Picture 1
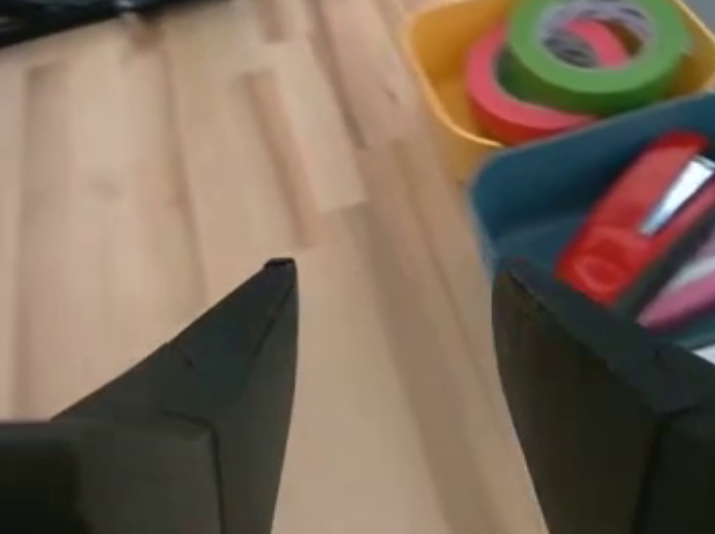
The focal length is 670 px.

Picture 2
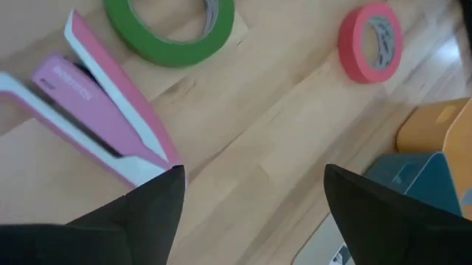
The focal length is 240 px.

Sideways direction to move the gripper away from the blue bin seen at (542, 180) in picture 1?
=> Left
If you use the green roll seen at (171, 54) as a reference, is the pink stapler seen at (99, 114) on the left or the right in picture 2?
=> Left
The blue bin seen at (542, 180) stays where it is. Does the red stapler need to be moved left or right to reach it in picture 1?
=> Left
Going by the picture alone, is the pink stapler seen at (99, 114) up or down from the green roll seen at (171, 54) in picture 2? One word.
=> Down
